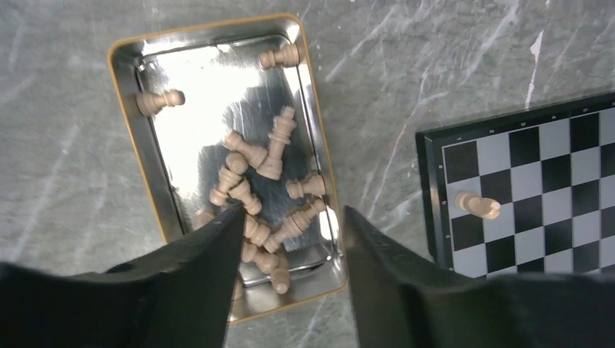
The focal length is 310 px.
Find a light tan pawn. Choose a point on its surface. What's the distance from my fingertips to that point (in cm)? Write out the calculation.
Where the fingertips would meet: pixel (293, 212), depth ≈ 14.9 cm
Light tan pawn: pixel (254, 152), depth ≈ 23.1 cm
Ahead = object depth - fingertip depth = 23.1 - 14.9 = 8.2 cm
Right of the fingertips ≈ -3.2 cm
Down from the fingertips ≈ -3.5 cm
Straight-line distance = √(ahead² + right² + down²) = √(8.2² + (-3.2)² + (-3.5)²) = 9.5 cm
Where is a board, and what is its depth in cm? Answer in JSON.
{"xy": [530, 159], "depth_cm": 27.7}
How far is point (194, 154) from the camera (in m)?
0.237
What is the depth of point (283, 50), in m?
0.225
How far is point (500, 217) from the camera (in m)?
0.281
